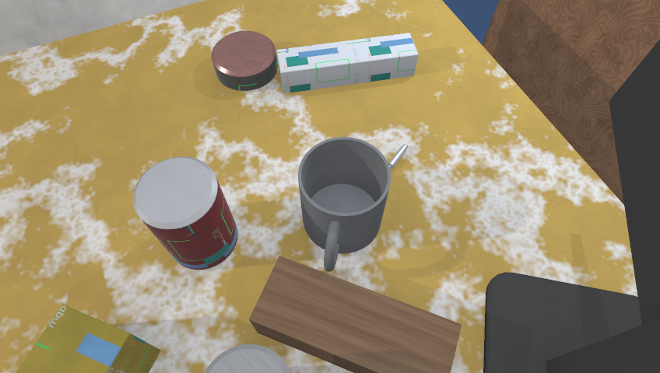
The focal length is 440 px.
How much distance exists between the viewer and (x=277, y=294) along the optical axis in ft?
1.301

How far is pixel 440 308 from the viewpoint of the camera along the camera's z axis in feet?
1.457

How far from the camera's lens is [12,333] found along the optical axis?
431 millimetres

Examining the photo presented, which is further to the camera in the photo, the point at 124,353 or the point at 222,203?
the point at 222,203

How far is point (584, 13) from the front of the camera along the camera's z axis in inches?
31.74

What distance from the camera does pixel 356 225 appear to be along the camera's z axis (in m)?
0.416

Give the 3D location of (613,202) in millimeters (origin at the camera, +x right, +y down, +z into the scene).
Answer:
(326, 18, 506)

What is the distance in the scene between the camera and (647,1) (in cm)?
69.5

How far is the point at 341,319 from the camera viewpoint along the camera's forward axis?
1.263 feet

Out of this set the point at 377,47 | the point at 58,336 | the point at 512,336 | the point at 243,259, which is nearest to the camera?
the point at 58,336

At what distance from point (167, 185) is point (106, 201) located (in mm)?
164

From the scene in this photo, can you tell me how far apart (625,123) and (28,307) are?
0.600 meters

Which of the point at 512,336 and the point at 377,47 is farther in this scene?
the point at 377,47

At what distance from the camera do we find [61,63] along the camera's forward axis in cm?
61.6

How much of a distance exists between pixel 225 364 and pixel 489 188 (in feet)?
1.168

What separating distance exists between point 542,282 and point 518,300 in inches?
1.31

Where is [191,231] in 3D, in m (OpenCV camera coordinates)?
(-0.122, 0.040, 0.385)
